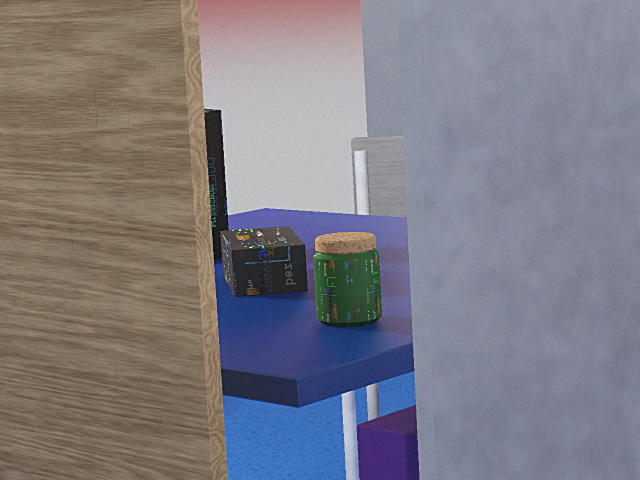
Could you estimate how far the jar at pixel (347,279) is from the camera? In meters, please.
1.92

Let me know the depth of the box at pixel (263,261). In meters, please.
2.15

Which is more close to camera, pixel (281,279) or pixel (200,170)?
pixel (200,170)

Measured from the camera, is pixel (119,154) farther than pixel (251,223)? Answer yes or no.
no

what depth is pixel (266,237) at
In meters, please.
2.23

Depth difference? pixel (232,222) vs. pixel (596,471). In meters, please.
1.01

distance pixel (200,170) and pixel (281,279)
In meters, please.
0.59

